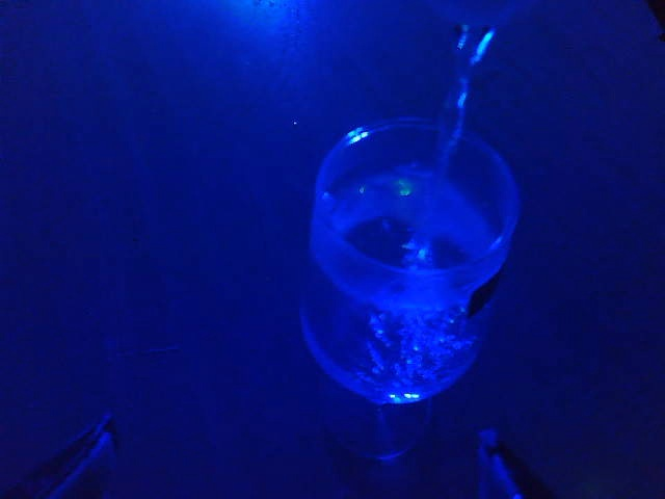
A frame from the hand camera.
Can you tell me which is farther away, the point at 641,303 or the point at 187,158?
The point at 187,158 sits farther back.
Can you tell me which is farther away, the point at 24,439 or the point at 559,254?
The point at 559,254 sits farther back.
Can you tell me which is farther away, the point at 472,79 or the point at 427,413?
The point at 472,79 sits farther back.
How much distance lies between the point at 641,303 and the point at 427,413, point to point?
Straight line: 0.19 meters.
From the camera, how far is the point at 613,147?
It's about 0.44 meters away.
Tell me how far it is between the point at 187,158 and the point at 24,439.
My estimate is 0.26 meters.
